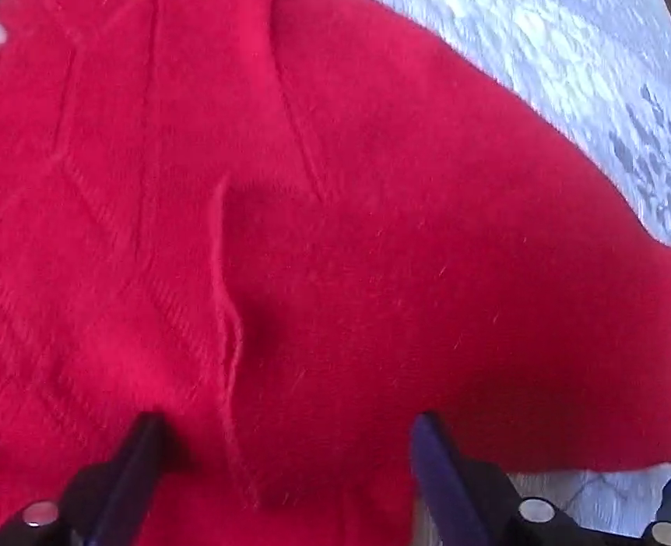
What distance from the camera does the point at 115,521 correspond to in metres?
0.072

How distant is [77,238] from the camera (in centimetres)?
11.1

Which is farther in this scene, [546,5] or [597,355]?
[546,5]

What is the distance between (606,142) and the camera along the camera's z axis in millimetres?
252

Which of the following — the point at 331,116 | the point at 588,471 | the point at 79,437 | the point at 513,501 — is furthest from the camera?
the point at 588,471

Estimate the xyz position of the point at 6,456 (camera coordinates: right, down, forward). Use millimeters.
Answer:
(-78, 44, 89)

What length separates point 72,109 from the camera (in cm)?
11.8

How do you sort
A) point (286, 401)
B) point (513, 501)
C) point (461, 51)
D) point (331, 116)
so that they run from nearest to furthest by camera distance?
point (513, 501) → point (286, 401) → point (331, 116) → point (461, 51)

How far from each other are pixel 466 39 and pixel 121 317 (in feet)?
0.673

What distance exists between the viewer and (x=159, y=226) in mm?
123

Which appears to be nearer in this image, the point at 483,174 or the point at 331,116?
the point at 331,116

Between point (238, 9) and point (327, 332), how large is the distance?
118 mm

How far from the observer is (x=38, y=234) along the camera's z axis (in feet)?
0.346

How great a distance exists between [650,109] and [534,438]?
1.009 ft

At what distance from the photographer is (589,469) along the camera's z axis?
7.08 inches

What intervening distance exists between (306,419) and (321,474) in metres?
0.017

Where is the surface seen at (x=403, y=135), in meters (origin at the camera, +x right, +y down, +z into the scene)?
(0.026, -0.051, 0.173)

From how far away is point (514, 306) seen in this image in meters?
0.172

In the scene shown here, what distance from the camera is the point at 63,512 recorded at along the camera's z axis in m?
0.067

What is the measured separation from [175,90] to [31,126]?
0.046 meters

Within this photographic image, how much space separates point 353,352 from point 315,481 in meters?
0.039

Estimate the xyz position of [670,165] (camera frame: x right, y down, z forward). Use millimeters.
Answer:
(268, -87, 307)

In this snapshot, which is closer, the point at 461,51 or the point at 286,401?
the point at 286,401
